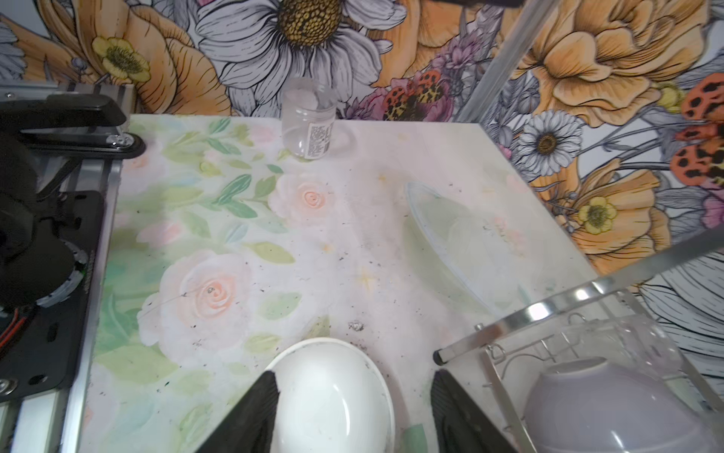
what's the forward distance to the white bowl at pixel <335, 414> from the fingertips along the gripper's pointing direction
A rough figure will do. 0.09 m
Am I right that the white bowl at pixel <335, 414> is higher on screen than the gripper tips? no
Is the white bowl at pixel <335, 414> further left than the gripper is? yes
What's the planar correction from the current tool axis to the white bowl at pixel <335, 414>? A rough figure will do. 0.02 m to the left, 0.16 m down
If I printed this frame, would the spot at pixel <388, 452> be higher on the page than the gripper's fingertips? no
